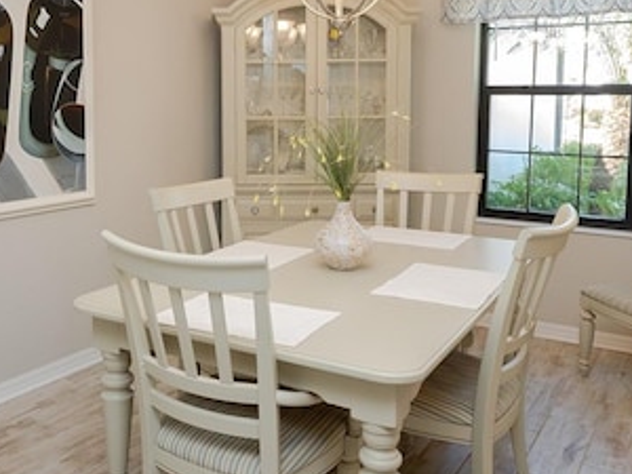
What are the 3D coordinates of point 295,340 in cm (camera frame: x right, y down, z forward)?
(-6, 25, 182)

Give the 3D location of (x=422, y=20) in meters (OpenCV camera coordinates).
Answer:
(0.62, -1.29, 4.21)

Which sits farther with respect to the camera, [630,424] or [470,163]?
[470,163]

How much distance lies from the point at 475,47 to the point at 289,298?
2528 mm

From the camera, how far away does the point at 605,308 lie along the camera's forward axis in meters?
3.50

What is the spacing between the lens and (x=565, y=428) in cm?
310

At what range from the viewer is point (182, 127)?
13.0 ft

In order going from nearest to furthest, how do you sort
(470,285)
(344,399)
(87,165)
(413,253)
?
(344,399) → (470,285) → (413,253) → (87,165)

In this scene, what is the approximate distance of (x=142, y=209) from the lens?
376 centimetres

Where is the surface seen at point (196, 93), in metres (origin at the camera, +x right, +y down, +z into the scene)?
(-0.70, -0.84, 4.06)

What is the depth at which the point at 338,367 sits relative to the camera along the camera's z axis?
5.51ft

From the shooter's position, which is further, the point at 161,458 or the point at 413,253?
the point at 413,253

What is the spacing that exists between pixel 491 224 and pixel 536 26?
1.14 meters

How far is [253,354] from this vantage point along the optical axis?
193 cm

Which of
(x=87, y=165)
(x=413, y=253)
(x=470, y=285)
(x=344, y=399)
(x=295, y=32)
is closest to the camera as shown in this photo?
(x=344, y=399)

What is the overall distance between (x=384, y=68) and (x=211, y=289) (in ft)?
9.06

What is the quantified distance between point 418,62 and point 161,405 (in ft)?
9.79

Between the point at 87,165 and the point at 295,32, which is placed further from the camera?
the point at 295,32

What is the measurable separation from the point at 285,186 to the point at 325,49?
821 millimetres

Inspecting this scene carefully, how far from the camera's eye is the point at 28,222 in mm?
3084

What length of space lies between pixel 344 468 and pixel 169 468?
0.53 m

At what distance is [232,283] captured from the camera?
5.15 ft

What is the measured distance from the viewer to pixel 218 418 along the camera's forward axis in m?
1.78
